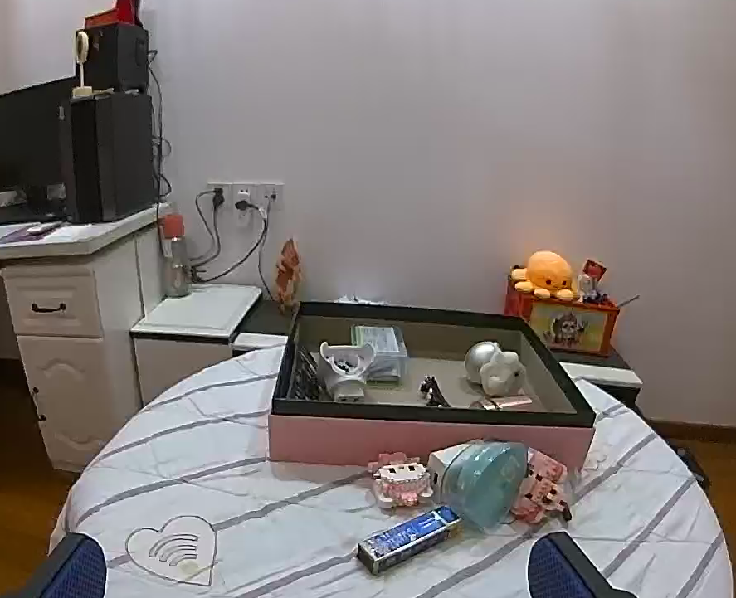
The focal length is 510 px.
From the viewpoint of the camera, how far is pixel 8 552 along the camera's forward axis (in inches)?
37.88

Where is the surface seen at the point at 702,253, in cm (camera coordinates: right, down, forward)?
(122.0, -22.1, 157.9)

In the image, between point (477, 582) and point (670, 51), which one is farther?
point (670, 51)

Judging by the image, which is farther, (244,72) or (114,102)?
(244,72)

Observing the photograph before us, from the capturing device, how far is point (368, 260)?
5.388 feet

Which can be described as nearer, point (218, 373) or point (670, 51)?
point (218, 373)

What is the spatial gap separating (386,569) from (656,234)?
166.8cm

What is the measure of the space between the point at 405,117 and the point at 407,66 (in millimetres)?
163

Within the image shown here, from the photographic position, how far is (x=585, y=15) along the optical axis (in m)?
1.368

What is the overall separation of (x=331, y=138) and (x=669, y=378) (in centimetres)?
149.7

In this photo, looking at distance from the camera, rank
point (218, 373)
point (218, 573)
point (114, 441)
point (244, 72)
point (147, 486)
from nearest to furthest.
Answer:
point (218, 573) < point (147, 486) < point (114, 441) < point (218, 373) < point (244, 72)

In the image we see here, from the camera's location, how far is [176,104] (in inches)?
58.57

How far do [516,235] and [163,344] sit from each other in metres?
1.125

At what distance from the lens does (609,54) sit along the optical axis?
1402 millimetres

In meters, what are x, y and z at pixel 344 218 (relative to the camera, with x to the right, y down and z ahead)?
(-0.070, -0.255, 1.603)

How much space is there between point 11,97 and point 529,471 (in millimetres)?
1809

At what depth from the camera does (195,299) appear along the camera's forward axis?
153.9 cm

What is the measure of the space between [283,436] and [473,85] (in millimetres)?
1377

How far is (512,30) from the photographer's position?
4.601ft

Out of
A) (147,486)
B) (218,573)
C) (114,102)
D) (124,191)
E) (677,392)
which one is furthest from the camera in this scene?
(677,392)

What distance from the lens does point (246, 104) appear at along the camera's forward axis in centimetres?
149.3

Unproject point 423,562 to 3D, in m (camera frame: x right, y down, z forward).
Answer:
(0.041, 0.174, 0.308)

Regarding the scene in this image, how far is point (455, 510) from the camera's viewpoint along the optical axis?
338 millimetres
